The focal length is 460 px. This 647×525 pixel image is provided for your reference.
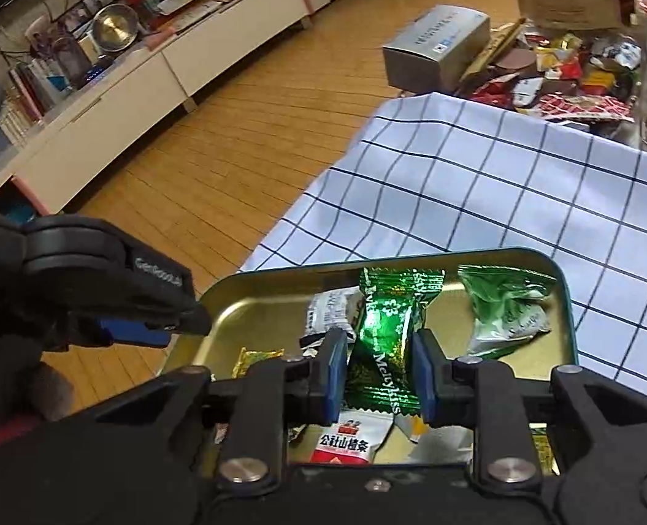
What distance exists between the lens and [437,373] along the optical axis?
9.8 centimetres

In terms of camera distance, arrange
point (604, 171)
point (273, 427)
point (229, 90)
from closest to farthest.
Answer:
point (273, 427), point (604, 171), point (229, 90)

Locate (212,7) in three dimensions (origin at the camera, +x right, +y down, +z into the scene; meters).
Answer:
(-0.503, -1.065, 1.689)

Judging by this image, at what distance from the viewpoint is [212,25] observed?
1678 millimetres

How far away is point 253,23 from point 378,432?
1.920 meters

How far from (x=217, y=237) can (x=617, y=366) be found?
3.122ft

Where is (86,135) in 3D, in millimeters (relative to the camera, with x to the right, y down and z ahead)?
(-912, -455, 1521)

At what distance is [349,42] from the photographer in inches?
64.73

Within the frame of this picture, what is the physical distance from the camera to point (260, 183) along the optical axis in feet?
3.825

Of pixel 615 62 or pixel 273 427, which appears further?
pixel 615 62

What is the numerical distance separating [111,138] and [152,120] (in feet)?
0.598

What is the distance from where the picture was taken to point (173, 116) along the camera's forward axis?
1829 millimetres

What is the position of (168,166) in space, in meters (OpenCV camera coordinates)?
(-0.541, -0.321, 1.494)

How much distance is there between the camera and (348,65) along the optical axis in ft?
4.851

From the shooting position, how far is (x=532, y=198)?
1.071ft

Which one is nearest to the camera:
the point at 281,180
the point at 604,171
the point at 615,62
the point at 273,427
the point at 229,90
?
the point at 273,427

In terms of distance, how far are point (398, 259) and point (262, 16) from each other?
6.034 feet

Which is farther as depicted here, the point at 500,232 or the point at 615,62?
the point at 615,62

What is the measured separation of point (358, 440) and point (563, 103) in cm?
34.0

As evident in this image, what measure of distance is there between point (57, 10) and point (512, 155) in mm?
2275

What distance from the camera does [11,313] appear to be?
142 millimetres

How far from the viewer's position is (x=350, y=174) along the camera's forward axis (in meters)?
0.440

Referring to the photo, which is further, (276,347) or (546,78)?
(546,78)
